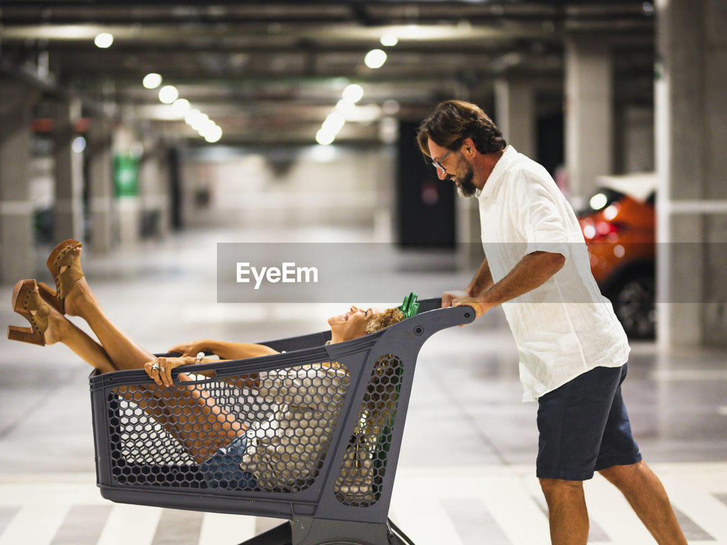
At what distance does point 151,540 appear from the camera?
4.15 metres

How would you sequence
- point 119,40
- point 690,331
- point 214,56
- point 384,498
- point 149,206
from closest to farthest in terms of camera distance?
point 384,498, point 690,331, point 119,40, point 214,56, point 149,206

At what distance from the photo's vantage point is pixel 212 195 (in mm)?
55638

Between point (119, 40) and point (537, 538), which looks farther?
point (119, 40)

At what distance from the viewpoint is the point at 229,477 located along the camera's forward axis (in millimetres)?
2850

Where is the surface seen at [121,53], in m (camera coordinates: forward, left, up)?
(18.89, 4.89, 4.42)

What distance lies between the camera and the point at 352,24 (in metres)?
15.5

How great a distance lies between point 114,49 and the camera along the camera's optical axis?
18.0 metres

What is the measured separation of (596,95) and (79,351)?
45.3 ft

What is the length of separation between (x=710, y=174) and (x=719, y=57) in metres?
1.24

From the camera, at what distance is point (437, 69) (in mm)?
22573

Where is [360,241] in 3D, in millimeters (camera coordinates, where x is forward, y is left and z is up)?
(35411, 126, 1184)

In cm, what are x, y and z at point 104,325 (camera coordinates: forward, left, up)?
(312, 87, -18)

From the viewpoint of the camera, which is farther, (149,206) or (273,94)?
(149,206)

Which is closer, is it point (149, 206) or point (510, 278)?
point (510, 278)

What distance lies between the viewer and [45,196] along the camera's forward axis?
42.2m

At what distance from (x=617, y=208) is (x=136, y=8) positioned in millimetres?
8823

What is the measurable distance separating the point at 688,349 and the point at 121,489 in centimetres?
814

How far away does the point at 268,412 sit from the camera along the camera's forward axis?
2.88 m

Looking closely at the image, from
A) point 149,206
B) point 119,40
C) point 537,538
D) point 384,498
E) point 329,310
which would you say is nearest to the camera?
point 384,498

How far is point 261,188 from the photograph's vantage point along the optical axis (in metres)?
55.3

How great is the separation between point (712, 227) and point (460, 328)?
315 cm

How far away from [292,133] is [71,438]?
37.7m
